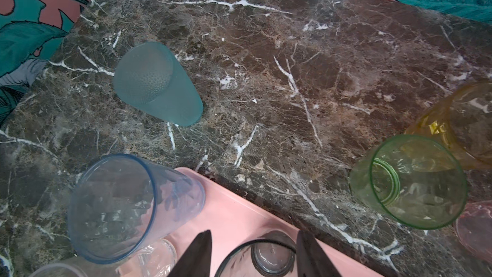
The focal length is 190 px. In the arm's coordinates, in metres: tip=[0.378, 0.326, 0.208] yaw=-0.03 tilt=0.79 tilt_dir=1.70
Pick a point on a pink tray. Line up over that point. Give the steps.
Pink tray: pixel (236, 221)
Where the gripper would land: (270, 215)
Offset right in the picture ≈ -0.050 m
Offset up in the picture ≈ -0.009 m
Picture right, in the arm's axes = (cos(yaw), sin(yaw)) = (cos(-0.03), sin(-0.03)) = (1.000, -0.030)
Picture up, in the arm's axes = (-sin(yaw), cos(yaw)) = (0.030, 1.000)
Move = offset right × picture right + offset up × picture up = -0.050 × (1.000, -0.030) + (-0.009) × (0.030, 1.000) = (-0.050, -0.007) m
Goal = tip + move = (0.378, 0.326) + (-0.050, -0.007) = (0.328, 0.319) m
Distance to move = √((-0.050)² + (-0.007)²) = 0.050 m
Lined up to begin with (within 0.02 m)? 0.050 ≥ 0.02, so no
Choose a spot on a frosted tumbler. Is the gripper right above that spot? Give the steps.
Frosted tumbler: pixel (153, 85)
Where the gripper would land: (270, 215)
Offset right in the picture ≈ -0.124 m
Offset up in the picture ≈ 0.139 m
Picture right, in the arm's axes = (cos(yaw), sin(yaw)) = (cos(-0.03), sin(-0.03)) = (1.000, -0.030)
Picture up, in the arm's axes = (-sin(yaw), cos(yaw)) = (0.030, 1.000)
Move = offset right × picture right + offset up × picture up = -0.124 × (1.000, -0.030) + 0.139 × (0.030, 1.000) = (-0.120, 0.143) m
Goal = tip + move = (0.378, 0.326) + (-0.120, 0.143) = (0.258, 0.469) m
Distance to move = √((-0.120)² + 0.143²) = 0.187 m
Lined up (within 0.02 m)? 0.187 ≥ 0.02, so no
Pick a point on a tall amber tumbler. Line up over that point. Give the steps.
Tall amber tumbler: pixel (472, 122)
Where the gripper would land: (270, 215)
Offset right in the picture ≈ 0.218 m
Offset up in the picture ≈ 0.090 m
Picture right, in the arm's axes = (cos(yaw), sin(yaw)) = (cos(-0.03), sin(-0.03)) = (1.000, -0.030)
Picture up, in the arm's axes = (-sin(yaw), cos(yaw)) = (0.030, 1.000)
Move = offset right × picture right + offset up × picture up = 0.218 × (1.000, -0.030) + 0.090 × (0.030, 1.000) = (0.221, 0.083) m
Goal = tip + move = (0.378, 0.326) + (0.221, 0.083) = (0.599, 0.409) m
Distance to move = √(0.221² + 0.083²) = 0.236 m
Lined up to begin with (within 0.02 m)? 0.236 ≥ 0.02, so no
